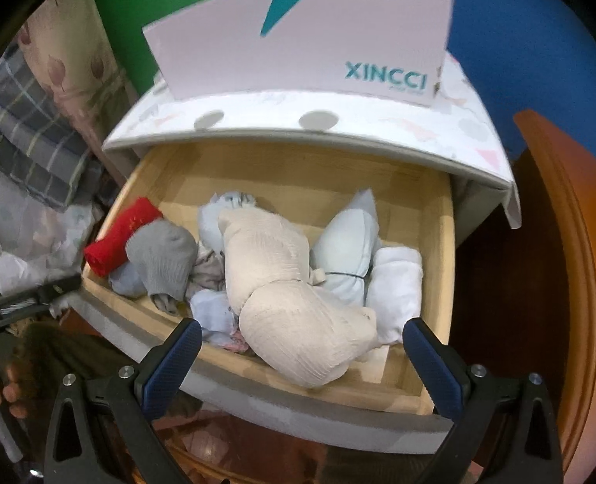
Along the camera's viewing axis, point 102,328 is 15.4 cm out.
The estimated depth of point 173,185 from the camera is 36.1 cm.
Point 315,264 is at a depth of 23.5 cm.
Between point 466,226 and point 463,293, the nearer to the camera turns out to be point 466,226.
